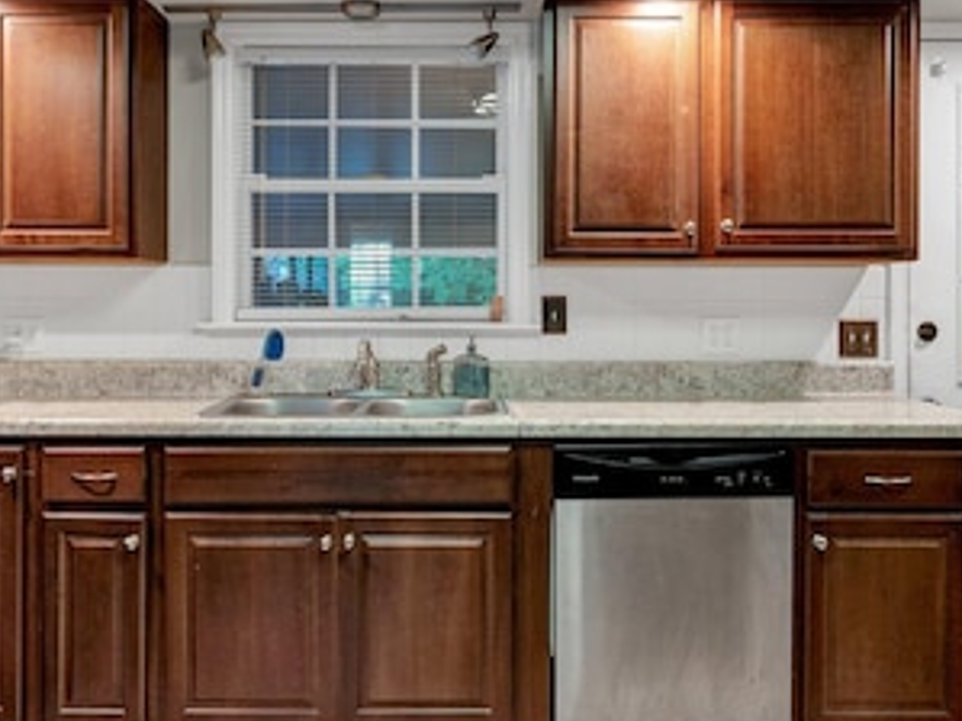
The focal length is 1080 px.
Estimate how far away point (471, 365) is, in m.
3.340
